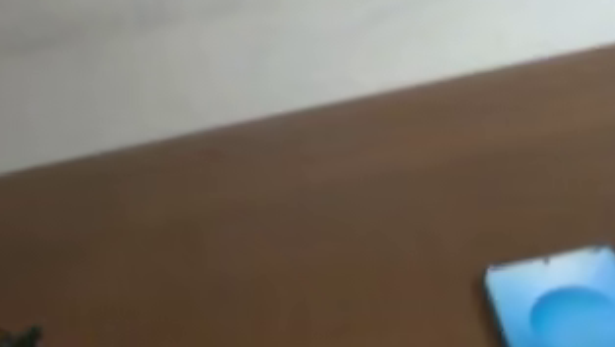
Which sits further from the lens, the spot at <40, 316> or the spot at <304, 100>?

Between the spot at <40, 316> and the spot at <304, 100>, the one that lies farther from the camera is the spot at <304, 100>.

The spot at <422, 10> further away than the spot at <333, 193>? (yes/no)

Yes.

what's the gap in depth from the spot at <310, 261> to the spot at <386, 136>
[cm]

The difference in camera distance, the spot at <386, 136> minus the spot at <310, 261>, is 12.5 centimetres.

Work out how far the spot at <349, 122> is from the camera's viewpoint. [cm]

The spot at <349, 122> is at a depth of 58.9 centimetres.

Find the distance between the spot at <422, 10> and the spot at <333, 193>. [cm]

The actual distance between the spot at <422, 10> and the spot at <333, 193> is close to 21.3 centimetres.

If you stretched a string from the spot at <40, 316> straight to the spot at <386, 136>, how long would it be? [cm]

Measured in 3D, the distance from the spot at <40, 316> to the spot at <386, 136> is 30.0 centimetres.

